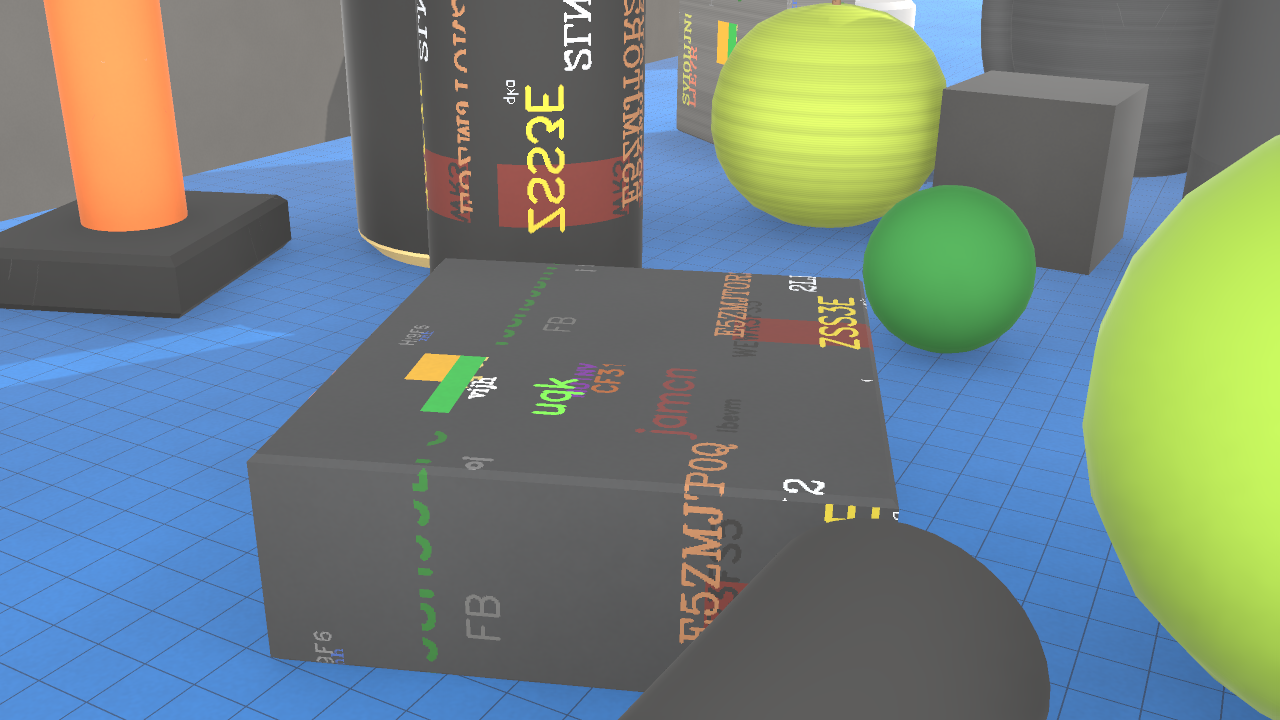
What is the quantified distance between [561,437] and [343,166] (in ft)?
0.991

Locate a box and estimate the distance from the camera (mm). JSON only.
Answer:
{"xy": [564, 468], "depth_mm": 138}

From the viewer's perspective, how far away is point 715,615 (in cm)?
14.0

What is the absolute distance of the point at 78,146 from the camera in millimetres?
278

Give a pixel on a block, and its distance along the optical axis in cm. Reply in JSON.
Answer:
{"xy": [1047, 156], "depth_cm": 30.7}

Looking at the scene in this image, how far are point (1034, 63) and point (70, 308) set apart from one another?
327mm

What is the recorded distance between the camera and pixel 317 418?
15.0 centimetres

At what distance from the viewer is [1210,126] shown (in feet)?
0.839

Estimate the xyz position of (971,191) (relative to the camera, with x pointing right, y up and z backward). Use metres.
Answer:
(0.069, 0.035, -0.244)

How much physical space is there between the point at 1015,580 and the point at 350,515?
3.77 inches

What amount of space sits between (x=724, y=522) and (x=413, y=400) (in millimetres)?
47

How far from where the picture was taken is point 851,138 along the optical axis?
0.315 m

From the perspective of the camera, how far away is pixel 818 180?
12.68 inches

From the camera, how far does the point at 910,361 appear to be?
252 millimetres

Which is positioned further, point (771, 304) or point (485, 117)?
point (485, 117)

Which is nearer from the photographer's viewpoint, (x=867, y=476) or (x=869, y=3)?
(x=867, y=476)

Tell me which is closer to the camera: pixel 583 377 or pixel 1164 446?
pixel 1164 446

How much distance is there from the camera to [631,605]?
14.1cm

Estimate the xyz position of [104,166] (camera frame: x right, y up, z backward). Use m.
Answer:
(-0.127, 0.046, -0.278)
